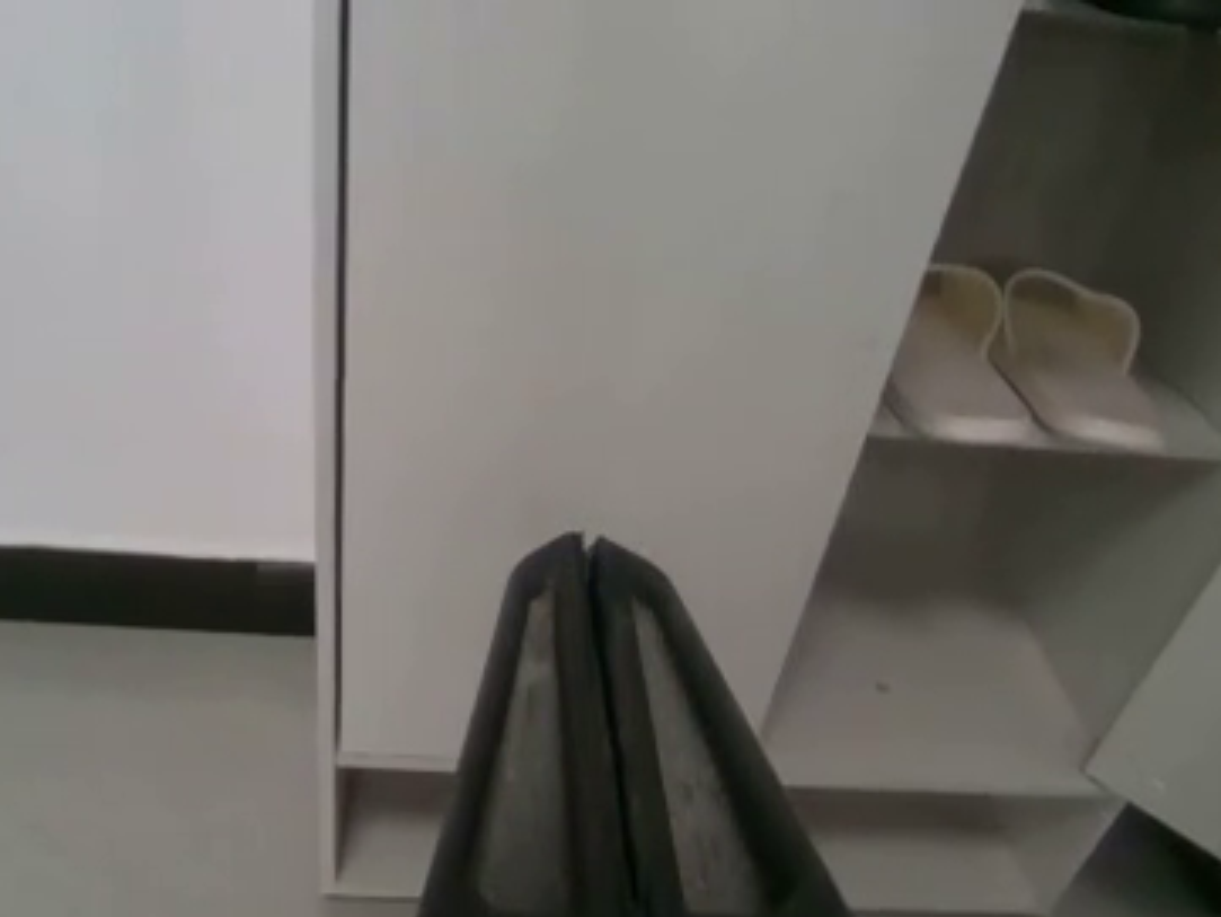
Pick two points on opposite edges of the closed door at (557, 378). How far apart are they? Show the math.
Physical span ≈ 21.4 cm
Edges: (339, 366), (876, 396)
Span in the image = √((876 − 339)² + (396 − 366)²) = 538 px
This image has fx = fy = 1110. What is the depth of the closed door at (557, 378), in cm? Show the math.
Depth = focal length × physical span ÷ span in the image = 1110 × 21.4 ÷ 538 = 44.2 cm
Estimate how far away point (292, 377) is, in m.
0.69
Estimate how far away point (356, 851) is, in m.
0.66
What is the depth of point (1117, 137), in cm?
62.3
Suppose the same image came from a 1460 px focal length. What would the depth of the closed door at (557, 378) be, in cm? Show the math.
Depth = focal length × physical span ÷ span in the image = 1460 × 21.4 ÷ 538 = 58.1 cm
